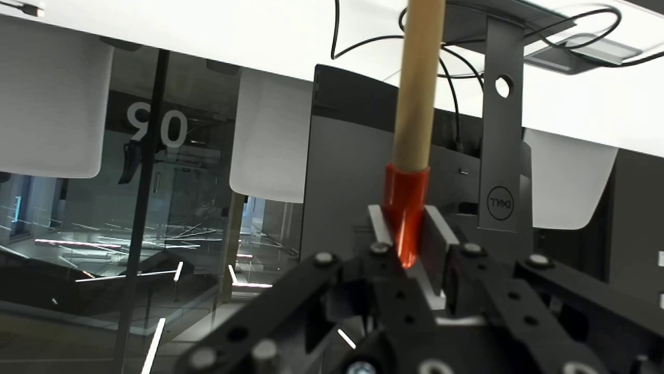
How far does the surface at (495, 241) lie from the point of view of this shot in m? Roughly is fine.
0.7 meters, roughly.
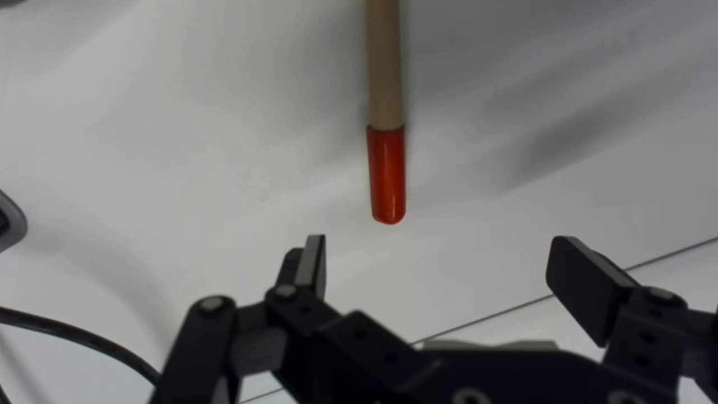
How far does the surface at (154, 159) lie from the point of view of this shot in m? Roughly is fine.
0.2 meters, roughly.
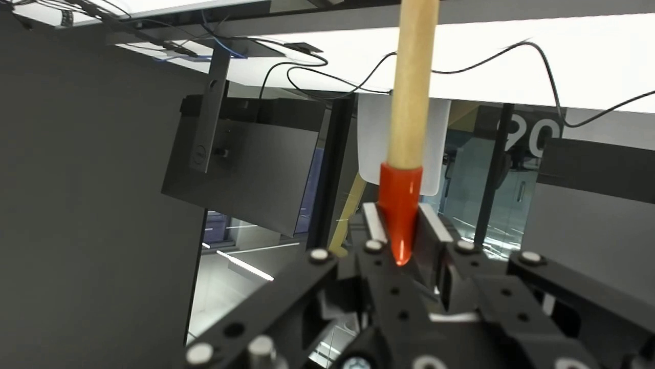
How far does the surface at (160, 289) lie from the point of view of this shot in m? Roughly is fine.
2.1 meters, roughly.
